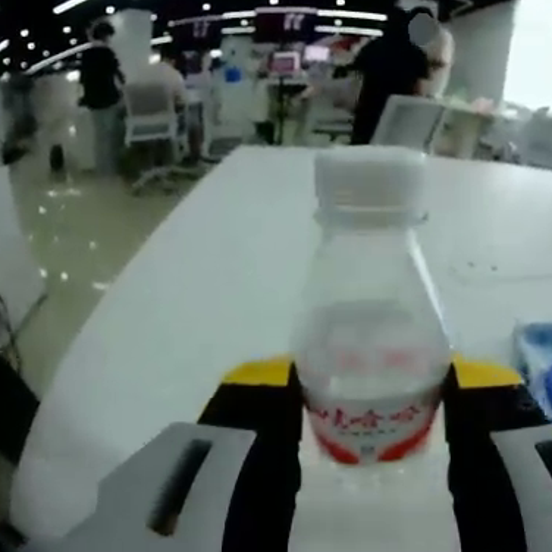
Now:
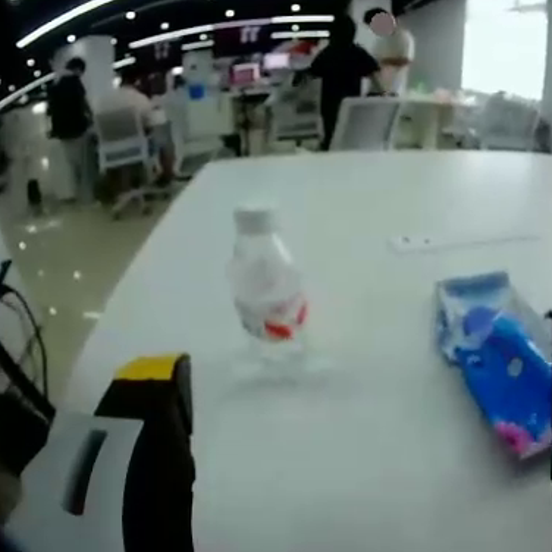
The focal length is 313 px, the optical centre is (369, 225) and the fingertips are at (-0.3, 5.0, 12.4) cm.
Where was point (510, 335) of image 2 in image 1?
out of view
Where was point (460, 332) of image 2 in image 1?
[542, 392]
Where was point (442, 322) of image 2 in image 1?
[523, 375]
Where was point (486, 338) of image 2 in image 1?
out of view
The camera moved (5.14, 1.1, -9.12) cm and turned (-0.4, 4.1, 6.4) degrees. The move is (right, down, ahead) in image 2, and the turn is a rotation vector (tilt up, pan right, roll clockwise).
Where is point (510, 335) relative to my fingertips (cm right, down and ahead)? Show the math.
Same point in image 1: out of view, so can't triangulate
Depth ≈ 24.7 cm
Right of the camera ≈ 12.6 cm
Down from the camera ≈ 9.9 cm
Offset = (right, down, depth) − fingertips = (12.6, 9.9, 24.7) − (-0.3, 5.0, 12.4) = (12.9, 4.9, 12.3) cm
Would closing now pinch that exact spot? no
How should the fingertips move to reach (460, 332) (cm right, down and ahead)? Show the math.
Same point in image 1: (542, 392)
Lens distortion: too large to triangulate
Depth ≈ 31.6 cm
Right of the camera ≈ 9.9 cm
Down from the camera ≈ 11.7 cm
Offset = (right, down, depth) − fingertips = (9.9, 11.7, 31.6) − (-0.3, 5.0, 12.4) = (10.2, 6.7, 19.2) cm
Would closing now pinch that exact spot? no
